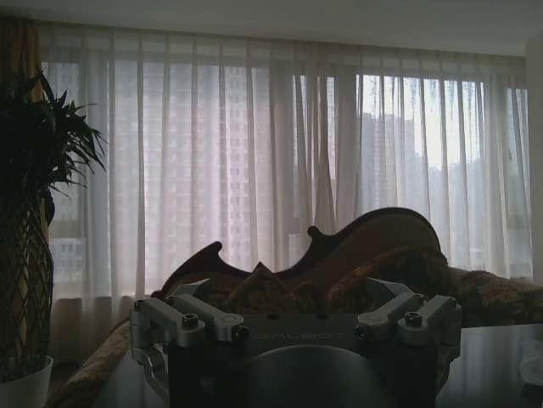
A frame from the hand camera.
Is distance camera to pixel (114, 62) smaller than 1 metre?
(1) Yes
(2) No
2
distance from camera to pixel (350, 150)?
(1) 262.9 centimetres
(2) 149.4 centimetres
1
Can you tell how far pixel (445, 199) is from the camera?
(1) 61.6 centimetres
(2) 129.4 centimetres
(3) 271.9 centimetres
3
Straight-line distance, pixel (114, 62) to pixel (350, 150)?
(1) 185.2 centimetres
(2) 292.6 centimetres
1
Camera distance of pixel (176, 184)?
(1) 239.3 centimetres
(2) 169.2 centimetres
1
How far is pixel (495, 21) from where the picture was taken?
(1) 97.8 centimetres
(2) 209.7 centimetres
2
